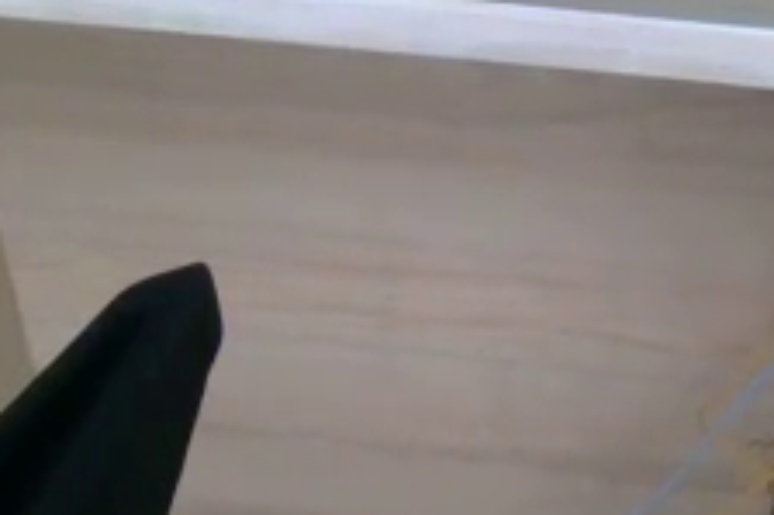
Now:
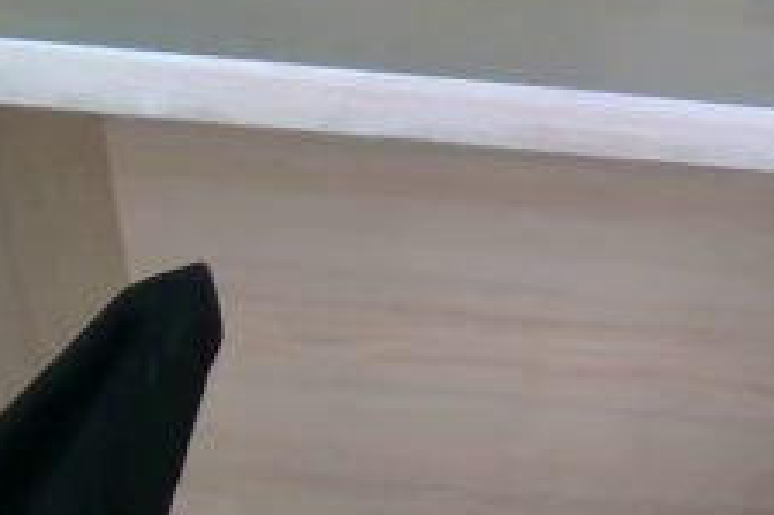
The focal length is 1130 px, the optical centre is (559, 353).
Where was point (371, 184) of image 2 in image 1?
[207, 127]
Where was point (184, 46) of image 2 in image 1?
out of view
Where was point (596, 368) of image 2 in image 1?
[440, 311]
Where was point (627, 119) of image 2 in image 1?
out of view
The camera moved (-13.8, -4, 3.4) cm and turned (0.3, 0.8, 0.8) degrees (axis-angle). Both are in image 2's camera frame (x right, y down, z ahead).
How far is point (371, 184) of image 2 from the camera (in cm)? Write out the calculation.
Same point in image 1: (207, 127)
Lens distortion: small
Corrected for the turn = (207, 127) rotated by (-0.3, -0.8, -0.8) degrees = (187, 137)
Parallax in x = 187 - 371 = -184 px
Pixels from centre = 187 - 559 = -372 px
Depth = (focal length * move right - pixels from centre * move ahead) / parallax = (1130 * (-13.8) - (-372) * 3.4) / (-184) = (-15594 - (-1264.8)) / (-184) = -14329.2 / (-184) = 77.9 cm
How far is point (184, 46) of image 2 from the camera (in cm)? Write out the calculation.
Same point in image 1: out of view, so can't triangulate
Depth: about 27.7 cm
